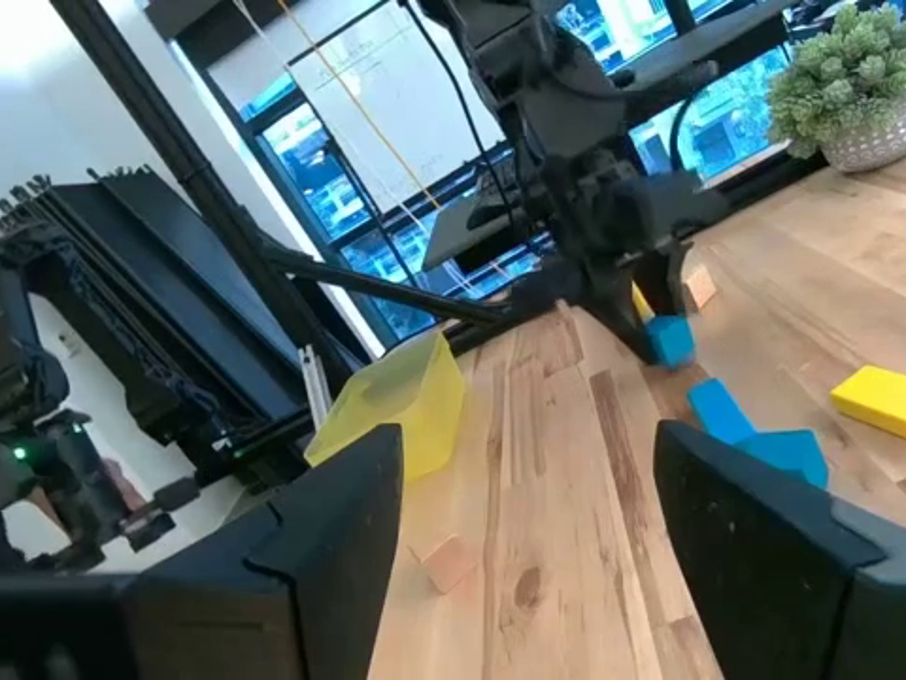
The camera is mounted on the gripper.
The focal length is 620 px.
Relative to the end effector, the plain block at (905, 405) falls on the right.
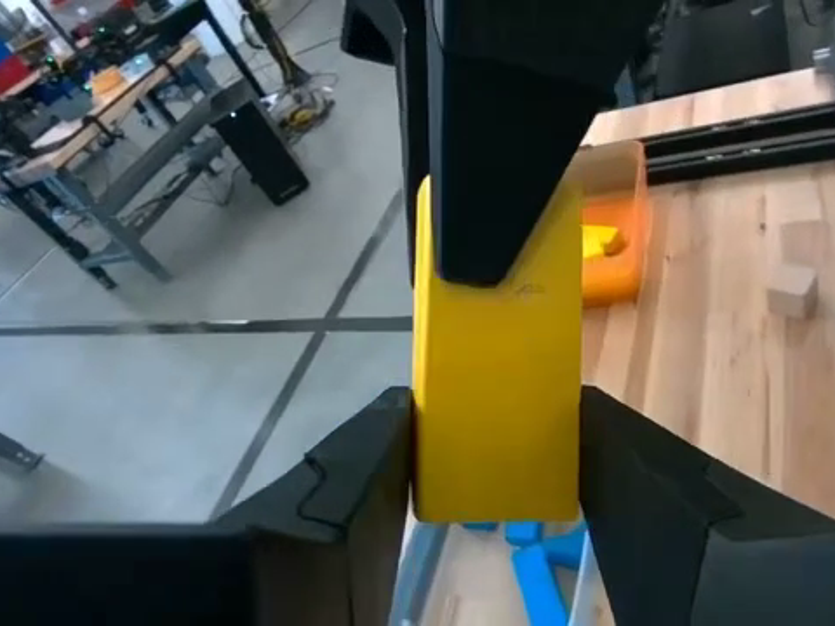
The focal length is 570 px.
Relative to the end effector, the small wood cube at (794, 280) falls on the right.
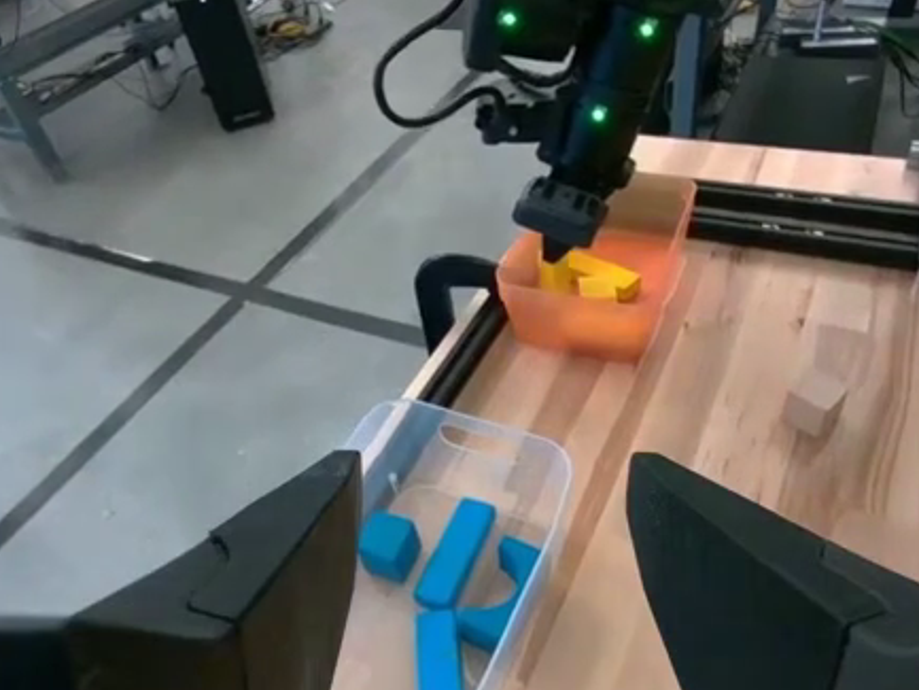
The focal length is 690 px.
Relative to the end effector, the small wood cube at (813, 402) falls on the right.
